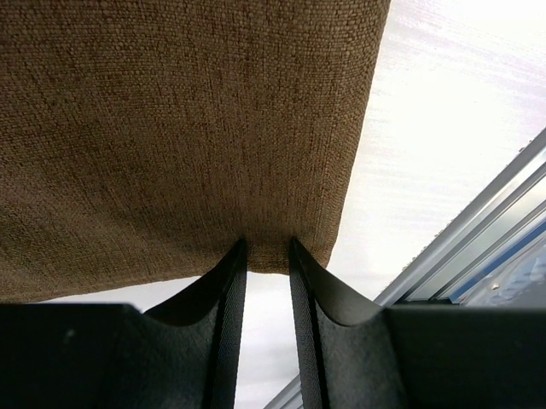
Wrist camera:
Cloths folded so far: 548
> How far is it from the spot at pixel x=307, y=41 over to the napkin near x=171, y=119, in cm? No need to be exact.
Roughly 4 centimetres in a straight line.
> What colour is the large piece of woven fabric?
Brown
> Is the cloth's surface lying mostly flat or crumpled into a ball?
Mostly flat
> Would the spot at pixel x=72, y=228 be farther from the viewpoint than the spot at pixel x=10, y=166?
Yes.
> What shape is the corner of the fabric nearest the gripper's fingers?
It is roughly a right-angled corner, slightly rounded.
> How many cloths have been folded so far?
548 cloths
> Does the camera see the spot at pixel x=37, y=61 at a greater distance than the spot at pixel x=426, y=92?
No.
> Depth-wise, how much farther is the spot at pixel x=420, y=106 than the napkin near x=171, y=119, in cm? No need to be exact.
Roughly 2 centimetres farther from the camera.
